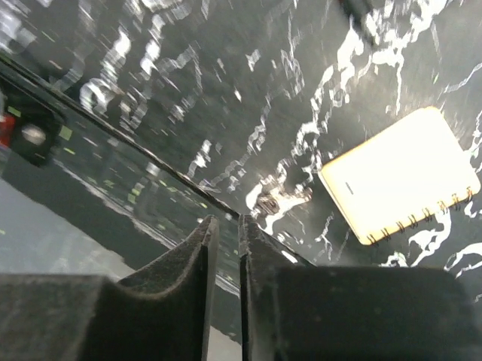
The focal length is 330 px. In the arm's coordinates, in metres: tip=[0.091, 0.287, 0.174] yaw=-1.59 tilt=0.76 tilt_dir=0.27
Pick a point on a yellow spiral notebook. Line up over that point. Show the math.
Yellow spiral notebook: at (395, 182)
Where the gripper would land: (280, 175)
Error right in the picture ≈ 0.100 m
Error up in the picture ≈ -0.002 m
Picture right, in the arm's axes = (cos(yaw), sin(yaw)) = (cos(-1.59), sin(-1.59)) = (-0.019, -1.000)
Picture up, in the arm's axes = (-sin(yaw), cos(yaw)) = (1.000, -0.019)
Move = error right × picture right + error up × picture up = 0.100 × (-0.019, -1.000) + (-0.002) × (1.000, -0.019) = (-0.004, -0.100) m
New position = tip + move = (0.091, 0.287) + (-0.004, -0.100) = (0.087, 0.187) m
Distance to move = √((-0.004)² + (-0.100)²) = 0.100 m
Lined up before the move (within 0.02 m)? 0.100 ≥ 0.02, so no
